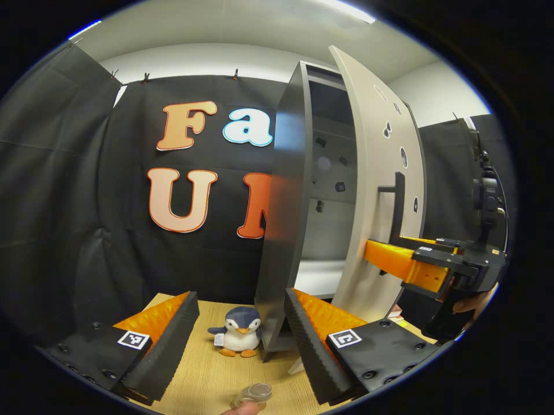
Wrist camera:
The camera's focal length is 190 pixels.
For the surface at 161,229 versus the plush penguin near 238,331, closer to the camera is the plush penguin near 238,331.
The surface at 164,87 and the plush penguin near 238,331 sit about 1.254 meters from each other.
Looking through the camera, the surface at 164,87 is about 0.652 meters away.
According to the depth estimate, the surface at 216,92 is 0.733 meters from the camera.
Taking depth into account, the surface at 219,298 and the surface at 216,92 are 1.153 meters apart.
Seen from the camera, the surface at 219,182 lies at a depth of 0.699 meters.
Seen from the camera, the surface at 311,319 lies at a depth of 0.100 meters.
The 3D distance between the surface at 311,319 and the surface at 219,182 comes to 0.680 meters.
